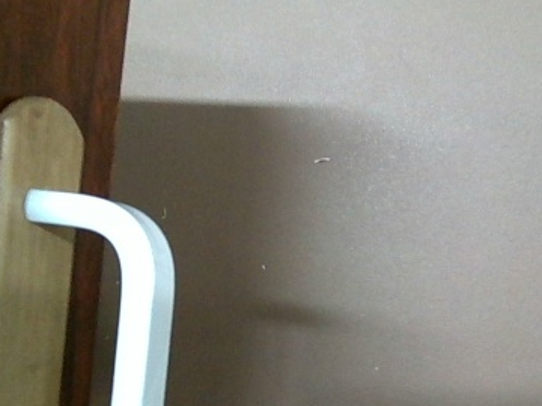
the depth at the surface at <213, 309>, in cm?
27.5 cm.
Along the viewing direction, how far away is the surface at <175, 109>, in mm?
Estimated at 290 mm.
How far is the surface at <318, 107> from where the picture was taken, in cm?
26.9 cm.
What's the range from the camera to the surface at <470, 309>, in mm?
It's 240 mm away.
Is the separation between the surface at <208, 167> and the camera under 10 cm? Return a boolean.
false
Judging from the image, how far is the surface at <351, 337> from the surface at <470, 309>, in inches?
Around 2.1 in, point to point.
